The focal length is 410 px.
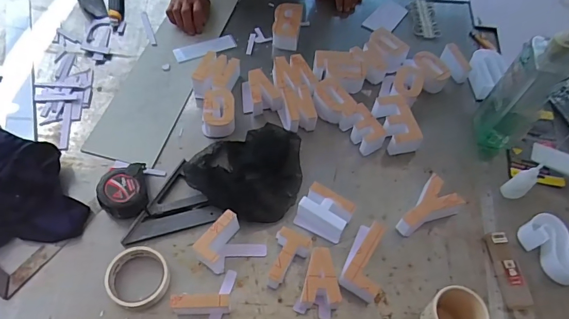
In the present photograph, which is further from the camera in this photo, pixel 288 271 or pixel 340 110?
pixel 340 110

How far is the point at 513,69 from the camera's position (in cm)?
72.5

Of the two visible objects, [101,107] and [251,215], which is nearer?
[251,215]

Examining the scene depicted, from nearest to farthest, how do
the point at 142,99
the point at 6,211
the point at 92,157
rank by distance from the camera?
1. the point at 6,211
2. the point at 92,157
3. the point at 142,99

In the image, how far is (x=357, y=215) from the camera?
0.720 metres

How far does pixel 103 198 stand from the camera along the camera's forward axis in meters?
0.662

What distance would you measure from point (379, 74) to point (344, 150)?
0.205 m

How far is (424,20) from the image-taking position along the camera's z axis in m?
1.032

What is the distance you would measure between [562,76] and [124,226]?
76.3 cm

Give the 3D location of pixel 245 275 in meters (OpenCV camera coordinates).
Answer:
(-0.063, 0.183, 0.643)

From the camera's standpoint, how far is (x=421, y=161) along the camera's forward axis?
79.4 centimetres

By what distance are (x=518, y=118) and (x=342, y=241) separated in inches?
15.67

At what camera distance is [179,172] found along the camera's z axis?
0.723m

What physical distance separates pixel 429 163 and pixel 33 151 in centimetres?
71.4

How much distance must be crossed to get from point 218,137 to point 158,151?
0.114 meters

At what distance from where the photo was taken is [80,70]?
2.825 feet

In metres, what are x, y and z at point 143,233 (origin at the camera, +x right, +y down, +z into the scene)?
(-0.233, 0.122, 0.667)

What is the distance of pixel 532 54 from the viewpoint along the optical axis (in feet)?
2.235

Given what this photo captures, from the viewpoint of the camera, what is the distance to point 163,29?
0.944 meters

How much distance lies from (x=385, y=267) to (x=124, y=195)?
1.461ft

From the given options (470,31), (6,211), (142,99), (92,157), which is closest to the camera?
(6,211)

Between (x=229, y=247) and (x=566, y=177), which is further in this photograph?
(x=566, y=177)

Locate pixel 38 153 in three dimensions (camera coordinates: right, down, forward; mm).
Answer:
(-417, -11, 687)
